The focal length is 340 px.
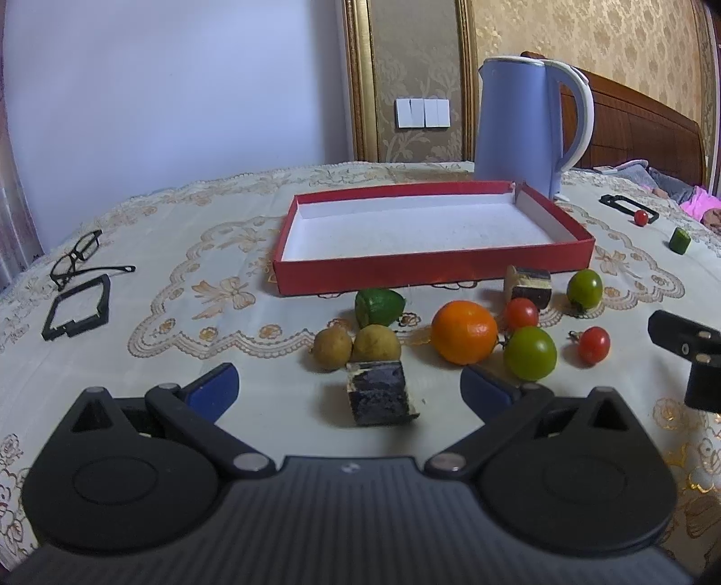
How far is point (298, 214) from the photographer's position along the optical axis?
42.6 centimetres

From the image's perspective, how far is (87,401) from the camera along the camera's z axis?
0.231ft

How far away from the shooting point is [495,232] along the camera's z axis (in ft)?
1.202

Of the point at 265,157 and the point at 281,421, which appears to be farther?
the point at 265,157

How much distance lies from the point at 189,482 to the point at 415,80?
104.7 cm

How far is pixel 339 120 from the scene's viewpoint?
3.125 ft

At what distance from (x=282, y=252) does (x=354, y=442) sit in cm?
19.9

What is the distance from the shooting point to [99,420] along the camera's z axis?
7.2 cm

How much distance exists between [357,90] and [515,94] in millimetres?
560

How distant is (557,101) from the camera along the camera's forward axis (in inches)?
14.86

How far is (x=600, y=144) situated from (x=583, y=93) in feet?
3.259

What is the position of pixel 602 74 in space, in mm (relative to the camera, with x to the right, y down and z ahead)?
(1116, -931, 944)

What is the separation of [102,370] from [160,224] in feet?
1.137

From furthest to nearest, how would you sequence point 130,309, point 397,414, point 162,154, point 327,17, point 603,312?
point 162,154
point 327,17
point 130,309
point 603,312
point 397,414

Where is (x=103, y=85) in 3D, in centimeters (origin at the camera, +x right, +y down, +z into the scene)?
(-78.5, -63.2, 70.1)

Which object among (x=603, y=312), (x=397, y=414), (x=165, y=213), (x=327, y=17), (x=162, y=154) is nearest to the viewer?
(x=397, y=414)

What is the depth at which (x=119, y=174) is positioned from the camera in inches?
33.81

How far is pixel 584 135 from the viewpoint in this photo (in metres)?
0.358

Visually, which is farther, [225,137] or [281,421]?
[225,137]

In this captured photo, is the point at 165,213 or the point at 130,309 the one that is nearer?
the point at 130,309

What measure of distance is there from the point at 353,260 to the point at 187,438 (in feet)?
0.704

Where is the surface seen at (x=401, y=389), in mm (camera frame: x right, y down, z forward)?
(25, 52, 161)

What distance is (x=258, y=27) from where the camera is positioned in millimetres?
752
